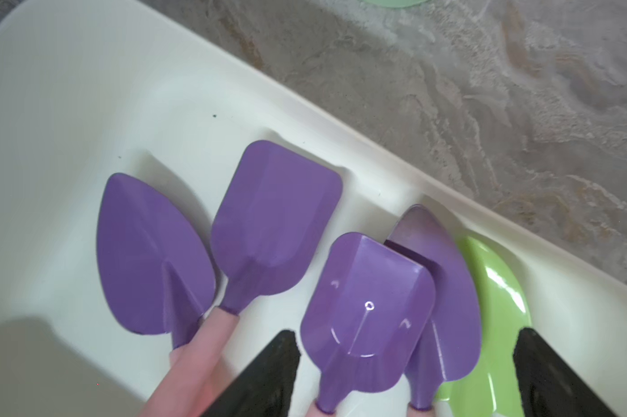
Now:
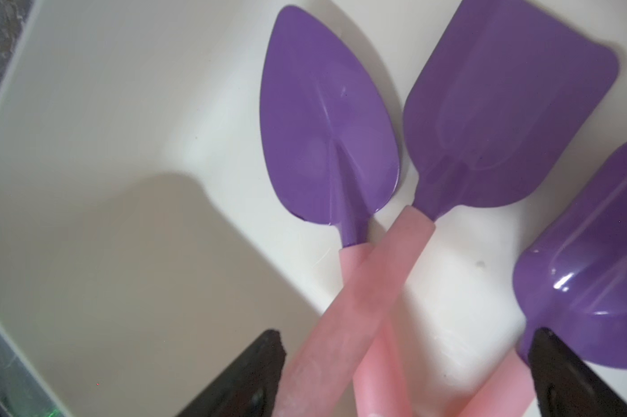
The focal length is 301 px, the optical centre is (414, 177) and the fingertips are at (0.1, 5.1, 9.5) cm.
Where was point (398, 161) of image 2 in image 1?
[214, 272]
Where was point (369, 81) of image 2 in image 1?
[185, 219]
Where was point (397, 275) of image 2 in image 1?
[198, 364]
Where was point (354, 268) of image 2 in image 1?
[173, 365]
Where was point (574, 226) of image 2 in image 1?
[328, 295]
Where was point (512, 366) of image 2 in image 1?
[311, 413]
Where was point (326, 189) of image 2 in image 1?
[160, 305]
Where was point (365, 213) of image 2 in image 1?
[196, 316]
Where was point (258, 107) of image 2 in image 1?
[96, 253]
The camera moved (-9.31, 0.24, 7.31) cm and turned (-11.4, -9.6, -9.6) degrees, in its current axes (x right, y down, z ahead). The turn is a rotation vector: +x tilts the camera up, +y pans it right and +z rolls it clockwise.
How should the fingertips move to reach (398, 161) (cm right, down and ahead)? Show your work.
In image 1: (214, 272)
Lens distortion: small
Corrected for the turn = (214, 272) rotated by (11.4, 9.6, 9.6) degrees = (278, 178)
Shift in x = 278 - 398 = -120 px
Pixels from centre = 278 - 414 = -136 px
Depth = (focal length · move right - pixels from centre · move ahead) / shift = (301 · (-9.31) - (-136) · 7.31) / (-120) = (-2802.31 - (-994.16)) / (-120) = -1808.15 / (-120) = 15.1 cm
Right of the camera = (x - centre x) · depth / focal length = (398 - 414) · 15.1 / 301 = -0.8 cm
Down from the camera = (y - centre y) · depth / focal length = (161 - 177) · 15.1 / 301 = -0.8 cm
From the fingertips = (right, down, depth) - fingertips = (-0.8, -0.8, 15.1) - (0.1, 5.1, 9.5) = (-0.9, -5.9, 5.6) cm
If I closed now, would that point be between the fingertips? no
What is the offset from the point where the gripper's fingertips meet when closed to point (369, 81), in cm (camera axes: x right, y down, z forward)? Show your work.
In image 1: (185, 219)
Lens distortion: small
Corrected for the turn = (185, 219) rotated by (11.4, 9.6, 9.6) degrees = (257, 127)
Shift in x = 257 - 369 = -112 px
Pixels from centre = 257 - 414 = -157 px
Depth = (focal length · move right - pixels from centre · move ahead) / shift = (301 · (-9.31) - (-157) · 7.31) / (-112) = (-2802.31 - (-1147.67)) / (-112) = -1654.64 / (-112) = 14.8 cm
Right of the camera ≈ -2.2 cm
Down from the camera ≈ -4.4 cm
From the fingertips = (right, down, depth) - fingertips = (-2.2, -4.4, 14.8) - (0.1, 5.1, 9.5) = (-2.3, -9.5, 5.3) cm
If I closed now, would that point be between the fingertips? no
